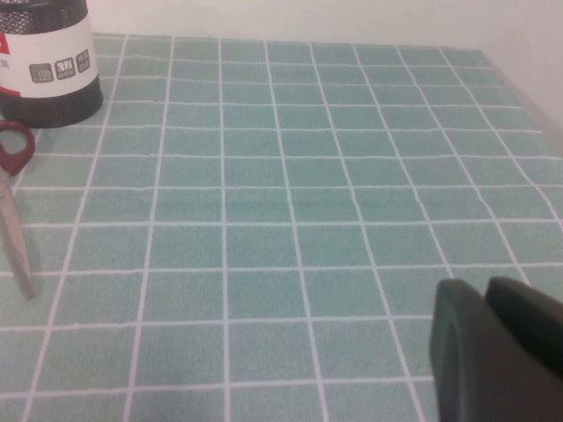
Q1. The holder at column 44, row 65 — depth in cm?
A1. It's roughly 38.9 centimetres from the lens.

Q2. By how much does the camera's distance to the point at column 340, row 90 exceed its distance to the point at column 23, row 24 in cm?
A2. By about 14.4 centimetres.

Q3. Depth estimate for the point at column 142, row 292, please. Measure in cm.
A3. 31.6 centimetres.

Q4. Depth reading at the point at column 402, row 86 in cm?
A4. 52.4 centimetres or so.

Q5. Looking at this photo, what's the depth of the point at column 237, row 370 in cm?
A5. Close to 28.4 centimetres.

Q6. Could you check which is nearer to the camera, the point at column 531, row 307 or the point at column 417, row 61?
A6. the point at column 531, row 307

